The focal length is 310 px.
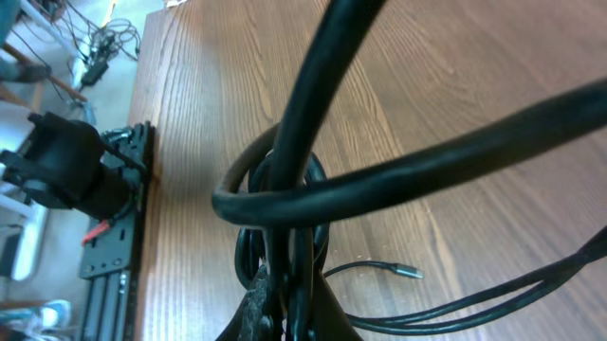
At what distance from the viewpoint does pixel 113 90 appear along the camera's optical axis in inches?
82.48

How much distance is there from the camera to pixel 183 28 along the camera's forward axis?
68.4 cm

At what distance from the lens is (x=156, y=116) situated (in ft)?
1.785

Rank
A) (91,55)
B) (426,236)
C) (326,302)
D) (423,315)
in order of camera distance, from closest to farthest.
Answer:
(326,302) → (423,315) → (426,236) → (91,55)

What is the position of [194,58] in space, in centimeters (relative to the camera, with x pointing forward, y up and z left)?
(61.3, 22.1, 21.2)

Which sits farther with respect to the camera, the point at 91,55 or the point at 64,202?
the point at 91,55

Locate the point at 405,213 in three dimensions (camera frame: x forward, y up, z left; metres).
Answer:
(0.362, -0.053, -0.123)

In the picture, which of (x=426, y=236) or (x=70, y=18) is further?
(x=70, y=18)

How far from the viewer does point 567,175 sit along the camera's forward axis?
347 mm

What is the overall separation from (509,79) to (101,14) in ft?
10.861

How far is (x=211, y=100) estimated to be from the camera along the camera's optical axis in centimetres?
53.5

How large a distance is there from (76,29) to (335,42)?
341.7cm

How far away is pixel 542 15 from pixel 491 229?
388 millimetres

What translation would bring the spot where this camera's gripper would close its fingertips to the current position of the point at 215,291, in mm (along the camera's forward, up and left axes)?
(265, -109, 100)

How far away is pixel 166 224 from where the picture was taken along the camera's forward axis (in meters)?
0.421

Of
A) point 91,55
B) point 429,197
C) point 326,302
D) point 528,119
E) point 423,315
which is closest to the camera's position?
point 528,119

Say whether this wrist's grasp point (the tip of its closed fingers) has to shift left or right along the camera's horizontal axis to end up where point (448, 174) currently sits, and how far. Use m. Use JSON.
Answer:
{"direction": "right", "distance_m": 0.021}

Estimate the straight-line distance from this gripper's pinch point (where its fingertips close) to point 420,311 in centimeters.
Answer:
26.7

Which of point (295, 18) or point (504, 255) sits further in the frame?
point (295, 18)

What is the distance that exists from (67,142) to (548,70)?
24.02 inches

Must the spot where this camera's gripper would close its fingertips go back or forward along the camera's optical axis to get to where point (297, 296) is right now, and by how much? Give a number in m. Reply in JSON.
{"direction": "back", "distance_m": 0.023}

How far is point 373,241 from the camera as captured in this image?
0.353 m

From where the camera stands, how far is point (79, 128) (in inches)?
12.92

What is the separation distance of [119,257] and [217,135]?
21.7 cm

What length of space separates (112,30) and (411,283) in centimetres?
303.6

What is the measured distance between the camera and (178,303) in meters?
0.360

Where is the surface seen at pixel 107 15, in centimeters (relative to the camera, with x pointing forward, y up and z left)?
(267.5, 134.7, 169.8)
